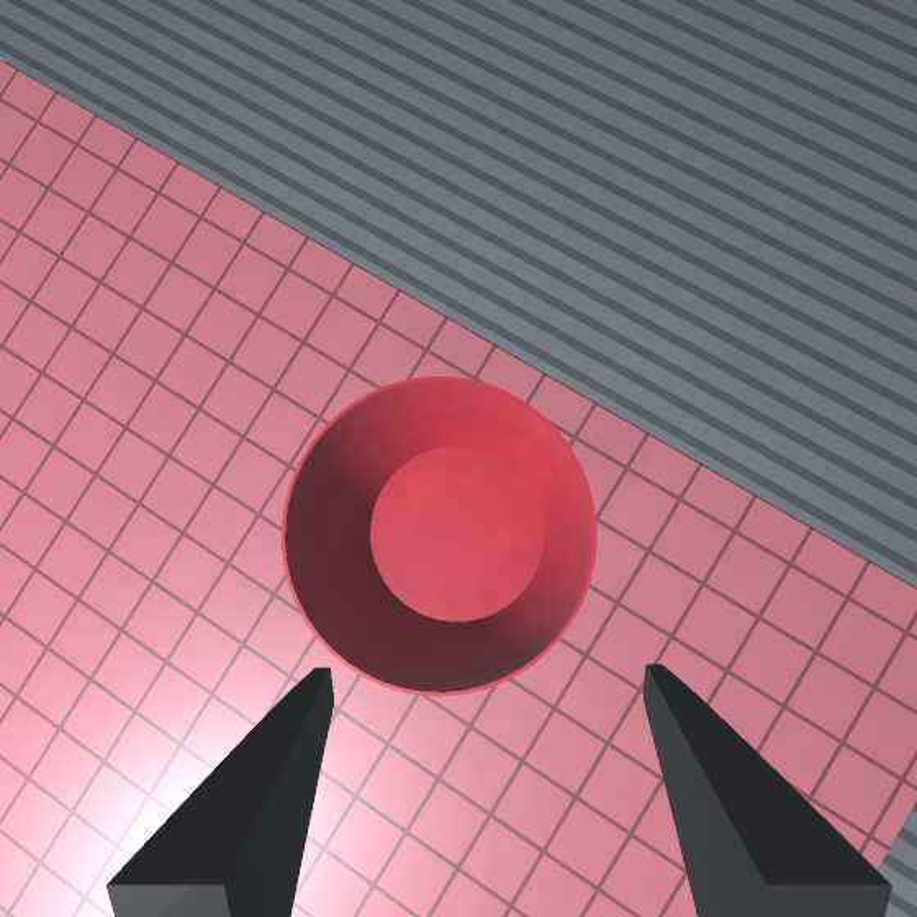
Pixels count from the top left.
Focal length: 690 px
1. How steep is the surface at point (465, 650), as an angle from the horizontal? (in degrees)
75
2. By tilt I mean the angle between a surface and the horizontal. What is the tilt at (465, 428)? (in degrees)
72
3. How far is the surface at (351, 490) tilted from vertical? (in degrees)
17
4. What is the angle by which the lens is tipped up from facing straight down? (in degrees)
8
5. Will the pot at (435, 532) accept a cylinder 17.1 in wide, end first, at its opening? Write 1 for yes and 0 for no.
0
